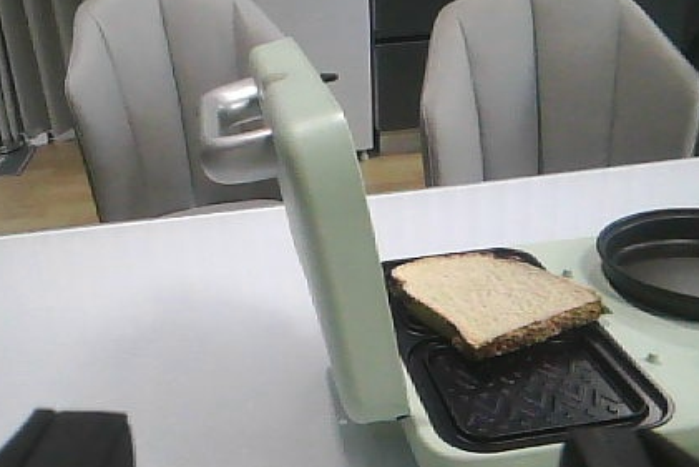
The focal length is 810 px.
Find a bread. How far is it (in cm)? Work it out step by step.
Location: (493, 303)
Opposite edges: (407, 305), (600, 305)
Apparent size = 600 − 407 = 193 px
Real size ≈ 12.7 cm
Depth = focal length × real size ÷ apparent size = 810 × 12.7 ÷ 193 = 53.3 cm
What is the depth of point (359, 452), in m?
0.53
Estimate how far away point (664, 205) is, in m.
0.88
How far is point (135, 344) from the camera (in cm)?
66.8
